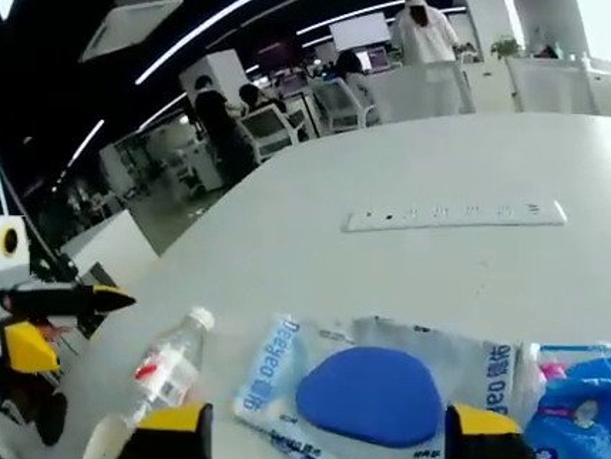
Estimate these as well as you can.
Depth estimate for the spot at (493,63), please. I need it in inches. around 83.9 inches
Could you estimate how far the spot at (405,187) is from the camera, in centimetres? around 46.0 centimetres
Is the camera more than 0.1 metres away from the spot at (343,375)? yes
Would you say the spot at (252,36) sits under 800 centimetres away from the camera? yes
